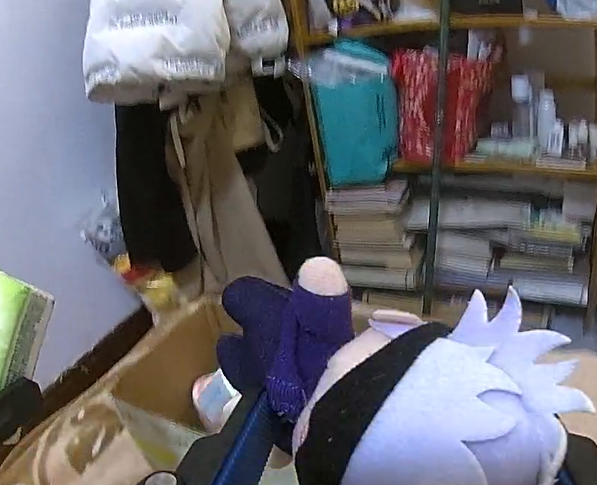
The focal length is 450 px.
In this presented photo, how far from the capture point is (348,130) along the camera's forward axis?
971 millimetres

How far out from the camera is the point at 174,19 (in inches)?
29.24

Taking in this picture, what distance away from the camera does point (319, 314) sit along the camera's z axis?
113mm

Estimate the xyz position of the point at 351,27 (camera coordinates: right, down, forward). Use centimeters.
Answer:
(9.9, -48.7, 92.3)

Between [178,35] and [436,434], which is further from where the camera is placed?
[178,35]

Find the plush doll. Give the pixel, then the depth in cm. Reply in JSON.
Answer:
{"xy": [433, 444], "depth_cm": 7.5}

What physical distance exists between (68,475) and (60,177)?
946 millimetres

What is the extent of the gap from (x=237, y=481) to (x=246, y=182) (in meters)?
1.068

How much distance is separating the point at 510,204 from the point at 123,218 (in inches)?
38.22

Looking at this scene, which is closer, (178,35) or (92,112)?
(178,35)

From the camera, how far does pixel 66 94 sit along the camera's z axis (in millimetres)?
1103

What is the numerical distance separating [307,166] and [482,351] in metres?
1.145

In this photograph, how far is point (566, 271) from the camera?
3.065 feet

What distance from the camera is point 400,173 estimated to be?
1.055m

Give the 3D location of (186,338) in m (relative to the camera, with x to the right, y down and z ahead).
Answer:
(-0.102, 0.082, 0.382)

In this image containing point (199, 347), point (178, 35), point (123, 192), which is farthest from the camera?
point (123, 192)

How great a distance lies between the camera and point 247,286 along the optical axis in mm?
136

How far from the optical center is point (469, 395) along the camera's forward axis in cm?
8.0
